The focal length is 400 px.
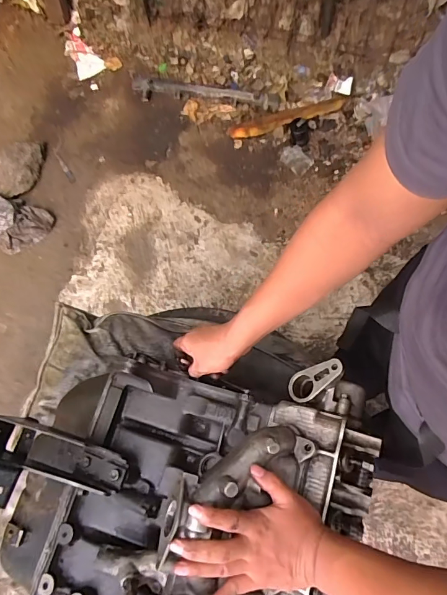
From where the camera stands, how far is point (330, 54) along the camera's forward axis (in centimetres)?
145.2

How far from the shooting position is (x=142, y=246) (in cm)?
140.0

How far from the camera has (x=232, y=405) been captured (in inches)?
21.21

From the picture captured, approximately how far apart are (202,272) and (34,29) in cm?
126.7

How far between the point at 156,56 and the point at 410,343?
61.88 inches

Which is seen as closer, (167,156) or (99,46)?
(167,156)

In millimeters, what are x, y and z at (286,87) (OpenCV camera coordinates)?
(234, -779, 1492)

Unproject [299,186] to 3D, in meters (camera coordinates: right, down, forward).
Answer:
(0.268, -0.387, 1.395)

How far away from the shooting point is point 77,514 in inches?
20.54

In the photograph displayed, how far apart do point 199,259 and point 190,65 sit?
76.3 cm

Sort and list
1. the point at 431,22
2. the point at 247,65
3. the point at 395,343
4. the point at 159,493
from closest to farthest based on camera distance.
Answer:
the point at 395,343, the point at 159,493, the point at 431,22, the point at 247,65

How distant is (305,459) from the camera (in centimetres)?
45.8

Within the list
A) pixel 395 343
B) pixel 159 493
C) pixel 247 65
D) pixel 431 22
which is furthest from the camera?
pixel 247 65

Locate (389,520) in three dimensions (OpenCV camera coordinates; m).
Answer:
(0.495, 0.668, 1.159)

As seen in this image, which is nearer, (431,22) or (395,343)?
(395,343)

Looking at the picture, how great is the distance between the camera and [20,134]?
1546mm

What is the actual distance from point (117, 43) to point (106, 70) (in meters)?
0.113

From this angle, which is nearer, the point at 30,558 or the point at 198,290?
the point at 30,558

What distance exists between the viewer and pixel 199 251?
138.9 centimetres

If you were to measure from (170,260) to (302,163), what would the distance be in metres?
0.585

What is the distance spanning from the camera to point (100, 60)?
5.257 ft

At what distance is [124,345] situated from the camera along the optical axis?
72.4cm

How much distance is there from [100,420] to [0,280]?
101.7cm
